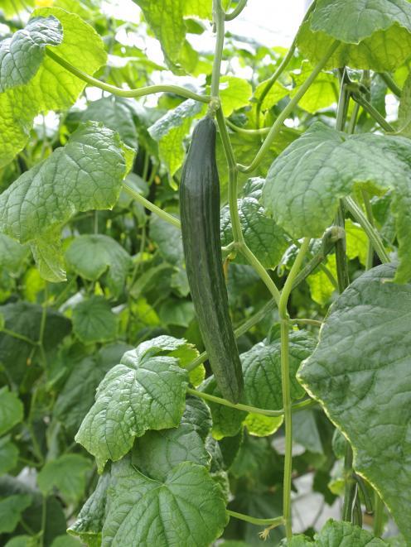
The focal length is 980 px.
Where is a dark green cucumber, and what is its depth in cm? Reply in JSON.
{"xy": [207, 258], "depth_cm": 108.5}
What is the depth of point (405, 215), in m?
0.932
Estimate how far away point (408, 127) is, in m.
1.183
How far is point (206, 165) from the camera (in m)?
1.088
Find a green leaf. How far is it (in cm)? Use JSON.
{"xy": [135, 399], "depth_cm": 113.8}
